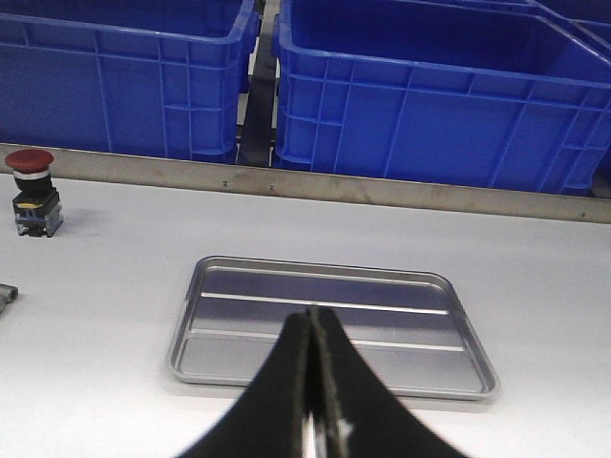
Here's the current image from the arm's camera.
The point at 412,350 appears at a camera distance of 36.8 centimetres.
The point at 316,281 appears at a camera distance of 43.4 centimetres.
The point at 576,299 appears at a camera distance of 46.2 centimetres.
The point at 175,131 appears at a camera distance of 55.0 centimetres.
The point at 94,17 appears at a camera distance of 76.3 centimetres.
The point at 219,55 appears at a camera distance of 49.6 centimetres.
